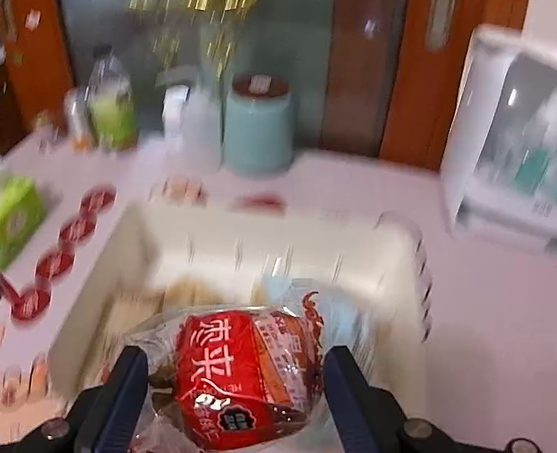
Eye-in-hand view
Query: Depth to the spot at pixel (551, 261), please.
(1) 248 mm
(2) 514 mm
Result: (2)
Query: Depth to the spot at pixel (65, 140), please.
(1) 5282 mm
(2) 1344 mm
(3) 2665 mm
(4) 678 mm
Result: (4)
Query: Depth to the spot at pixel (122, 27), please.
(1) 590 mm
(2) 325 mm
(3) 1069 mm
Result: (1)
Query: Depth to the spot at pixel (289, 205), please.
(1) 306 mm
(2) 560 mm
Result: (2)
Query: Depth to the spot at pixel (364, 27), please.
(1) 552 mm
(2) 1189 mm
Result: (1)
